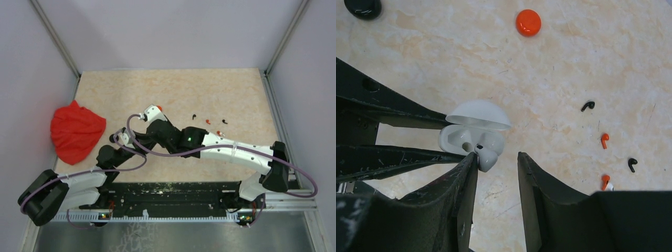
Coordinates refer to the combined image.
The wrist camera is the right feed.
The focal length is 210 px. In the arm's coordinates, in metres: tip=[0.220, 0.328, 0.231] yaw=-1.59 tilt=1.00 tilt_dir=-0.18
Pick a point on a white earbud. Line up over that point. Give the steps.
White earbud: pixel (486, 157)
Where the gripper would land: (497, 155)
Gap right in the image: about -0.009 m
Gap up in the image: about -0.001 m
Image right, in the arm's axes = (cos(yaw), sin(yaw)) = (cos(-1.59), sin(-1.59)) = (-0.019, -1.000)
Image up, in the arm's axes = (-sin(yaw), cos(yaw)) = (1.000, -0.019)
Move = gap right * image right + gap up * image up = -0.009 * (-0.019, -1.000) + (-0.001) * (1.000, -0.019) = (-0.001, 0.009) m
Target = tip + move = (0.220, 0.328) + (-0.001, 0.009) = (0.219, 0.337) m
Distance to move = sqrt((-0.001)^2 + 0.009^2) = 0.009 m
Already lined up (within 0.02 m)? 0.009 < 0.02, so yes
